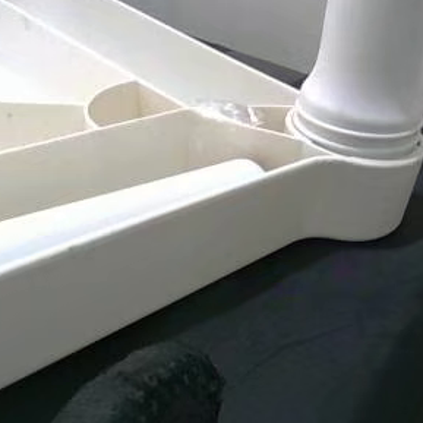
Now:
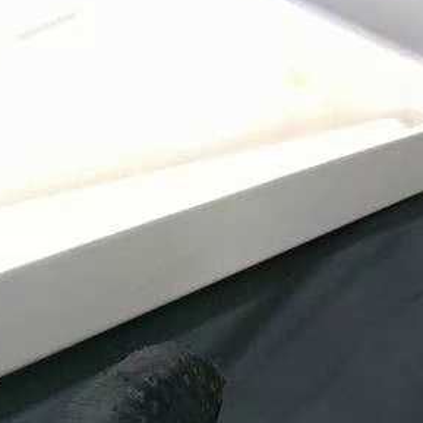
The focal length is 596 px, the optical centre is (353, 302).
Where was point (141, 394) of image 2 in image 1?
on the gripper
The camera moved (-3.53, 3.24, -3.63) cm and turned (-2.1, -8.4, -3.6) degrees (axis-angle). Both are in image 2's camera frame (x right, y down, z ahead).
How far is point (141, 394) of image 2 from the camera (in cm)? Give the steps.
In image 1: it moves with the camera, so can't triangulate
Depth by eye ~ 7.5 cm
